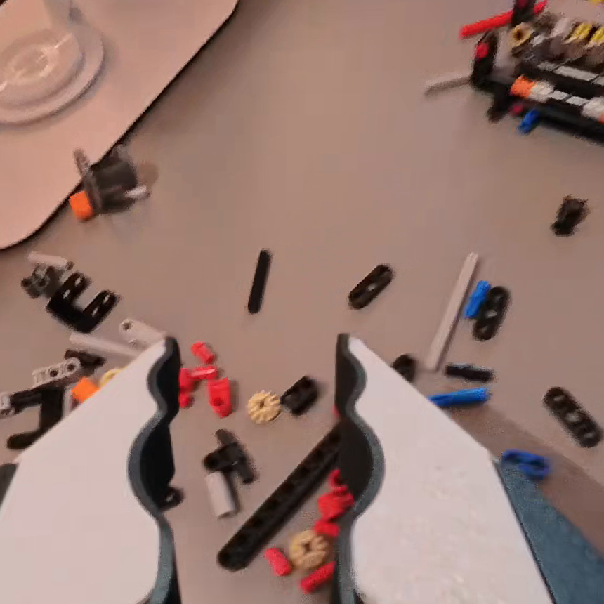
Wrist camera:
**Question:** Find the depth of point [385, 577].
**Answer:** The z-distance from the camera to point [385, 577] is 6.9 centimetres.

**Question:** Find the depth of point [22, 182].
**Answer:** The z-distance from the camera to point [22, 182] is 31.1 centimetres.

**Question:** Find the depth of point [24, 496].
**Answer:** The z-distance from the camera to point [24, 496] is 7.9 centimetres.

